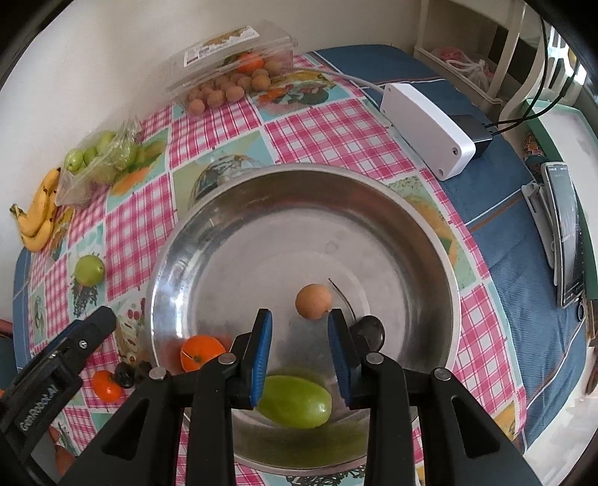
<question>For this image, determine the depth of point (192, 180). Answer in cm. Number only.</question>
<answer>22.5</answer>
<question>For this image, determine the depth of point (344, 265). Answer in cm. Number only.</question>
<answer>17.9</answer>
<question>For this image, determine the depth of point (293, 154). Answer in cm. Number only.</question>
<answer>21.6</answer>
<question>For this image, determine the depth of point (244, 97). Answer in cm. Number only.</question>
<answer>26.2</answer>
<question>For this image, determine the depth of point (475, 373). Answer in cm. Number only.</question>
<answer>13.2</answer>
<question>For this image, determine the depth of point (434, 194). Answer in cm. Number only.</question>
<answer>18.6</answer>
